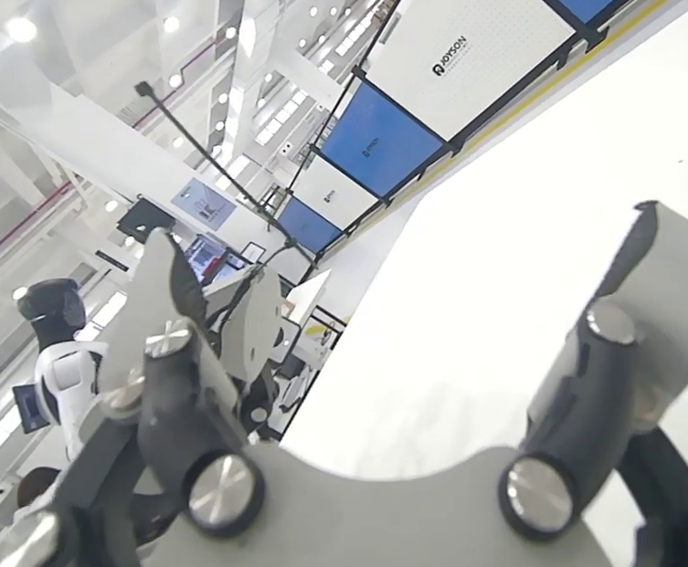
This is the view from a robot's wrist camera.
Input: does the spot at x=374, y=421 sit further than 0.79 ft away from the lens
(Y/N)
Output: Y
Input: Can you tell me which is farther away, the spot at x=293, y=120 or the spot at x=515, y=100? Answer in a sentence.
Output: Of the spot at x=293, y=120 and the spot at x=515, y=100, the one farther from the camera is the spot at x=293, y=120.
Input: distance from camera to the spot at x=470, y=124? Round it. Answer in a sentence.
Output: The camera is separated from the spot at x=470, y=124 by 9 ft.
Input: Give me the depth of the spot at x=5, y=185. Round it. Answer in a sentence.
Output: The range from the camera to the spot at x=5, y=185 is 19 ft.
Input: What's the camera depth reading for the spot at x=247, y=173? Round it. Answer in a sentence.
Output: The range from the camera to the spot at x=247, y=173 is 22 ft.
